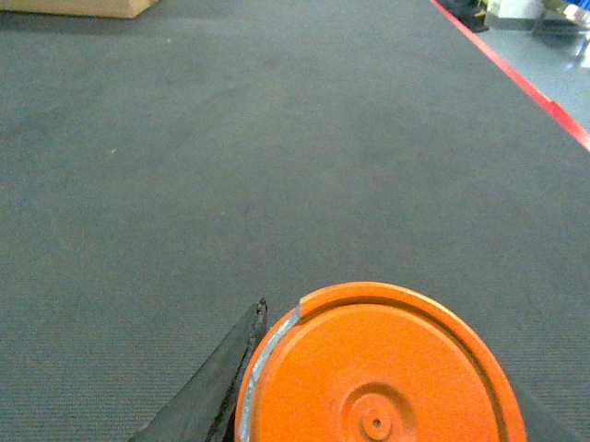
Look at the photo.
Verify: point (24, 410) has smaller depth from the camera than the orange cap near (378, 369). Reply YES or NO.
NO
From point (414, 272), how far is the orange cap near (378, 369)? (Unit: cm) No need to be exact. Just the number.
28
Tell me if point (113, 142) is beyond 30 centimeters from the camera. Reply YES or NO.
YES
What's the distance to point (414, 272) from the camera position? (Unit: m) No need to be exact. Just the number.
0.33
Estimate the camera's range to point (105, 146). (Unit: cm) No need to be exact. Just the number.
45
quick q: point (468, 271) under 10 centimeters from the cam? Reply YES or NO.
NO
